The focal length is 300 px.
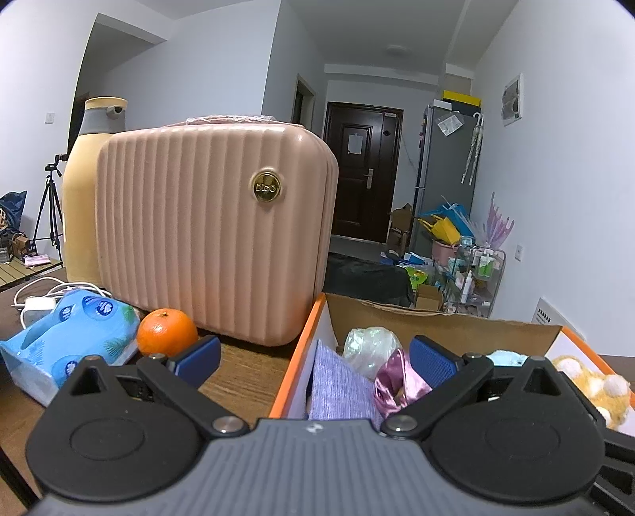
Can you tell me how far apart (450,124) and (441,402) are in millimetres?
2884

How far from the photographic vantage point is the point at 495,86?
182.7 centimetres

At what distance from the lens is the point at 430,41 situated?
2364 mm

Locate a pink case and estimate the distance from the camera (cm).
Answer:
(214, 234), 27.4 cm

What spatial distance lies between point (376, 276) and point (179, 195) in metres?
0.870

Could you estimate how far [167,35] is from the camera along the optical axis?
219.6 cm

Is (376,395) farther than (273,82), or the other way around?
(273,82)

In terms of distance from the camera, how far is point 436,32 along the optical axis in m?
2.137

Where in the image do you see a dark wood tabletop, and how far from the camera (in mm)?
(246,369), 277 mm

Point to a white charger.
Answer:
(38,307)

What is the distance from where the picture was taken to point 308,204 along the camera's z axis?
25.8cm

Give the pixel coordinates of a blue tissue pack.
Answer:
(68, 337)

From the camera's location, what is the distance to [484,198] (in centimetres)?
213.2

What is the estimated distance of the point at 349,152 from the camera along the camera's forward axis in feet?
13.913

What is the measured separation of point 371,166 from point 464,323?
426.9cm

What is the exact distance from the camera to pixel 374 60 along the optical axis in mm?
3285

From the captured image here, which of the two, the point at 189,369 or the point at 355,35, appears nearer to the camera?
the point at 189,369

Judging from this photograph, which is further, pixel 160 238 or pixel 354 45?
pixel 354 45

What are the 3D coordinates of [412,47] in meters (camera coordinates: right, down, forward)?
(1.123, -2.547, 2.643)

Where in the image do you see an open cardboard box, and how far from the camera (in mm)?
(437, 321), 302 mm

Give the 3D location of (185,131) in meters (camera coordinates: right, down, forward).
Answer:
(-0.129, -0.132, 0.253)

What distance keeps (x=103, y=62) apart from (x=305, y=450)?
14.918ft
